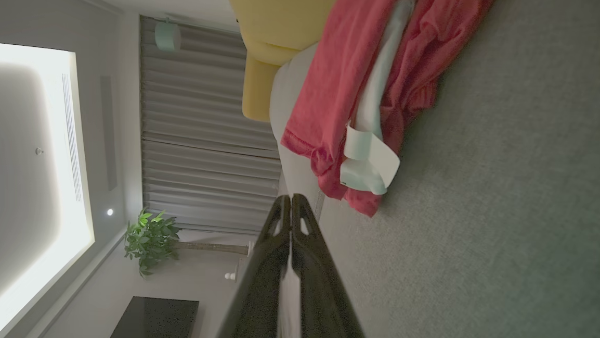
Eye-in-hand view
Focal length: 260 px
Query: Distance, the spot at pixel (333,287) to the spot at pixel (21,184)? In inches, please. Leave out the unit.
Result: 130.5
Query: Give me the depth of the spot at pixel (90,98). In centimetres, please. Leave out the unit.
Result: 278.2
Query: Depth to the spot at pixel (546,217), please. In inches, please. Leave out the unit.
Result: 4.3
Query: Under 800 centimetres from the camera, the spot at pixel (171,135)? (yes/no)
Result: yes
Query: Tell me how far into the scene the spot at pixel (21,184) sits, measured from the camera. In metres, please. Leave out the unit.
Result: 2.148
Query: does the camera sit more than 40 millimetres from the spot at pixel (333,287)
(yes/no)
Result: yes
